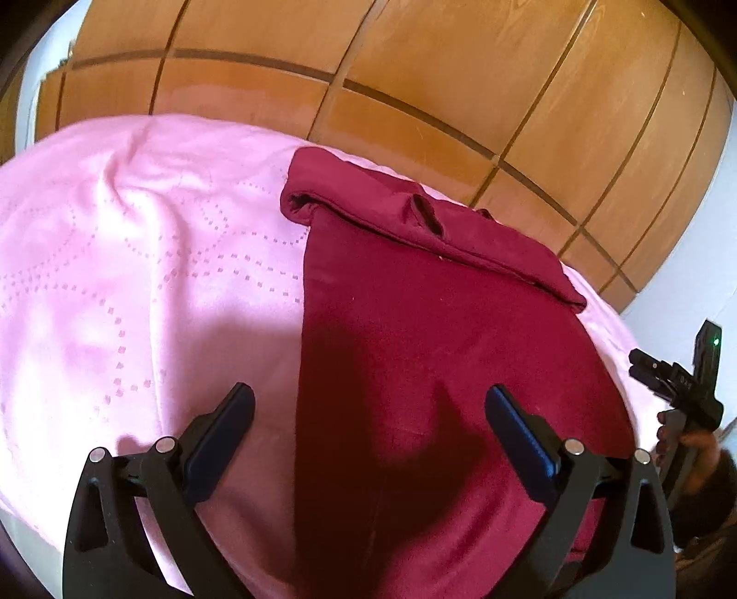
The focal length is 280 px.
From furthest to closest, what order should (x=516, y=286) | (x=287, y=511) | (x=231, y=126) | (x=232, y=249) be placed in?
1. (x=231, y=126)
2. (x=516, y=286)
3. (x=232, y=249)
4. (x=287, y=511)

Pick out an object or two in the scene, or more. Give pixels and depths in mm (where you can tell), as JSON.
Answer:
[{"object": "pink bedspread", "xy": [137, 276], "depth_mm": 124}, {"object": "wooden panelled wardrobe", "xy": [414, 69], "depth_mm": 384}, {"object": "band", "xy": [414, 216]}, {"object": "dark red garment", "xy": [438, 332], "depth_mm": 186}]

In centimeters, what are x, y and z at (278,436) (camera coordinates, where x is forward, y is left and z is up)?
(10.8, 3.8, -5.5)

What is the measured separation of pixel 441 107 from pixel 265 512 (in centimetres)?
62.0

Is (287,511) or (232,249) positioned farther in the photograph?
(232,249)

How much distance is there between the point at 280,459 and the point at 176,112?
0.64 metres

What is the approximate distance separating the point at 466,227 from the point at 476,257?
0.171ft

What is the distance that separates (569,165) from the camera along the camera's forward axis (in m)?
0.51

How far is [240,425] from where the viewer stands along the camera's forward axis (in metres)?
0.09

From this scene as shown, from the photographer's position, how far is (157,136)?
0.25 metres

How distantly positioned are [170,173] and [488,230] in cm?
37.3

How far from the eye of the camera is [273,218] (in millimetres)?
220

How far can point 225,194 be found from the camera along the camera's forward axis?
21.6cm

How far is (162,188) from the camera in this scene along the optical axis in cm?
18.6

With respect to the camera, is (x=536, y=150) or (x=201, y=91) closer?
(x=201, y=91)

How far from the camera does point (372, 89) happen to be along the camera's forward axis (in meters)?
0.41

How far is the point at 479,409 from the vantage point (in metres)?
0.15

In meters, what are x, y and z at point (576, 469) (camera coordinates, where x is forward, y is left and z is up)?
(0.053, -0.057, -0.045)
